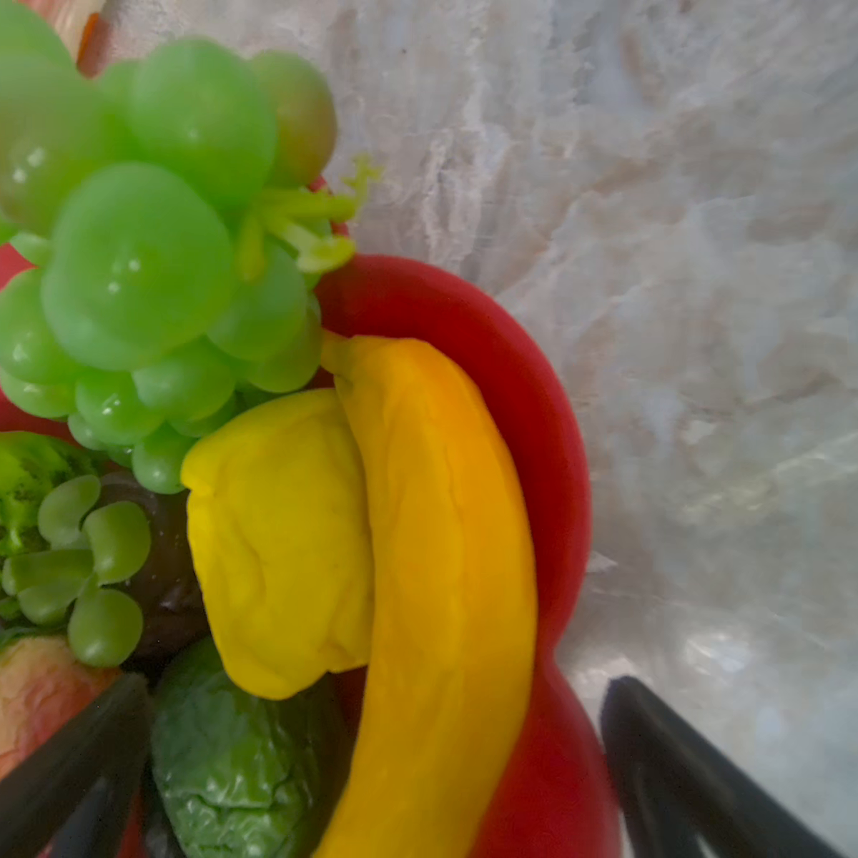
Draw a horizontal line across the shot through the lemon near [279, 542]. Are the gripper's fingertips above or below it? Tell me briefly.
The gripper's fingertips appear below the lemon near [279, 542] in the shot.
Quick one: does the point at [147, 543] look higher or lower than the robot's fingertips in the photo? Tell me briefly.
In the photo, the point at [147, 543] appears higher than the robot's fingertips.
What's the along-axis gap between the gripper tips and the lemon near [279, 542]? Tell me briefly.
Close to 1.6cm.
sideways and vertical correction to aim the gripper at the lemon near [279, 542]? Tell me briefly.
Roughly 2.2cm left and 2.5cm up.
